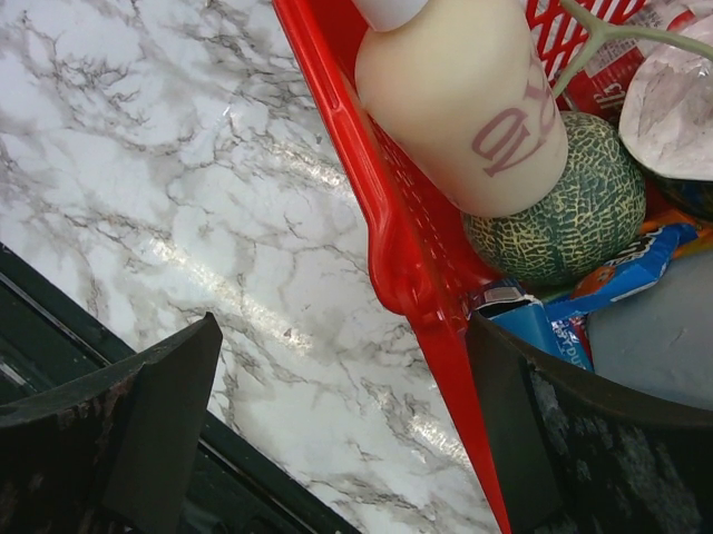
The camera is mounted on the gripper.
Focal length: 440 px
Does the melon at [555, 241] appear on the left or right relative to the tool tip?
Right

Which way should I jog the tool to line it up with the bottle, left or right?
Right

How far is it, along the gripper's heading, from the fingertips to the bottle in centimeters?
Roughly 8.3 centimetres

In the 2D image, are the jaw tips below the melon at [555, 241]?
Yes

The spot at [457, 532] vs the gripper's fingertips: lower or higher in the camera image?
Lower

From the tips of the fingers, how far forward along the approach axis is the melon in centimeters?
Roughly 10.1 centimetres

